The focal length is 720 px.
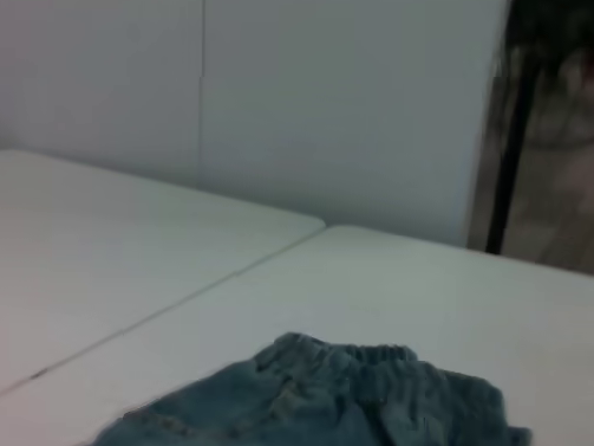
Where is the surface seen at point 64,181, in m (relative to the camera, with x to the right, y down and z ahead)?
(-0.326, -0.058, 0.997)

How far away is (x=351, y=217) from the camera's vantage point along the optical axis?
0.956 m

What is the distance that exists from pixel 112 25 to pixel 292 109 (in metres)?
0.310

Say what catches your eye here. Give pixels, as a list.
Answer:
- shorts [308,428]

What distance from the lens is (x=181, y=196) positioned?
3.150 ft

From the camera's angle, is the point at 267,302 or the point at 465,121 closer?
the point at 267,302

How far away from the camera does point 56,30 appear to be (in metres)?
1.090

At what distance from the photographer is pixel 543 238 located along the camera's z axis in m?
2.943

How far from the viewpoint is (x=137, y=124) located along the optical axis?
3.510 feet

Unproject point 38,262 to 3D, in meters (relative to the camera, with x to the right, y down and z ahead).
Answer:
(-0.260, 0.039, 0.716)

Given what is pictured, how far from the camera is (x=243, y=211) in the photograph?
3.016 feet

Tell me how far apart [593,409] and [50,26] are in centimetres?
92.6

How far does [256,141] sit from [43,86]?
0.388 metres

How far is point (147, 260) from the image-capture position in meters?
0.735

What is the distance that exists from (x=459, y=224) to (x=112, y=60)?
557 millimetres

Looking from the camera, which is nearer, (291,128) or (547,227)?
(291,128)

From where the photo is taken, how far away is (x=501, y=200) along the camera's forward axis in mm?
1763

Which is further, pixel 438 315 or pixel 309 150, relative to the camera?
pixel 309 150
